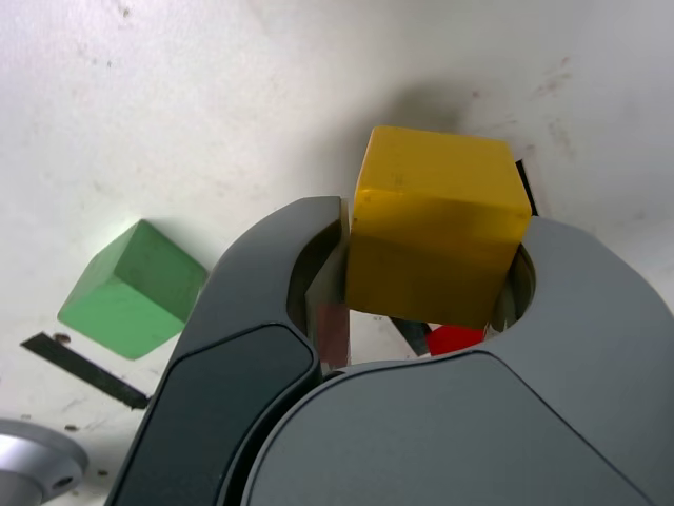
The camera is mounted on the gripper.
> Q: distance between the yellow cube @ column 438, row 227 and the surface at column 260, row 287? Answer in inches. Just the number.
1.6
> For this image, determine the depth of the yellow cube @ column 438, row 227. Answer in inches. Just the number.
3.6
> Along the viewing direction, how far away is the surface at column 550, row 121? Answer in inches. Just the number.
7.2
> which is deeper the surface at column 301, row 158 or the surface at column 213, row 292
surface at column 301, row 158
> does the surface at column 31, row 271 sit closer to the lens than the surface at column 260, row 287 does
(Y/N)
N.
